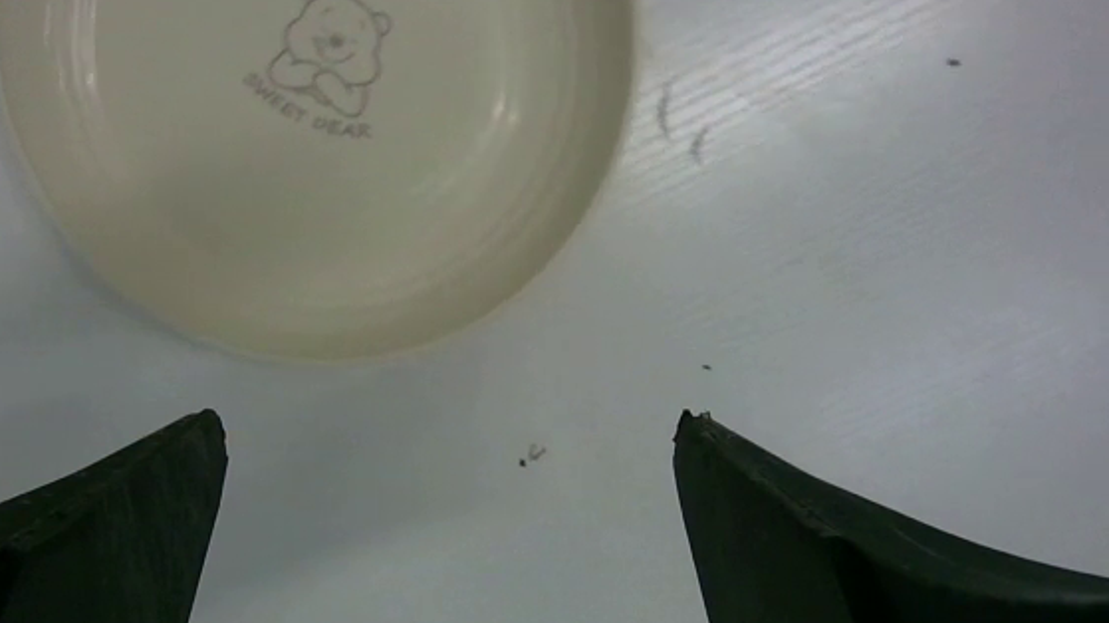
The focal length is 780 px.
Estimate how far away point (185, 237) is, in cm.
26.5
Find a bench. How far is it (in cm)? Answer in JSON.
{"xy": [832, 256], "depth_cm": 27.6}
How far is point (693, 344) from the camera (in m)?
0.282
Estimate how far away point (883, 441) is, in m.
0.291
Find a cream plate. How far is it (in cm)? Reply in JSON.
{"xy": [316, 98], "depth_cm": 25.9}
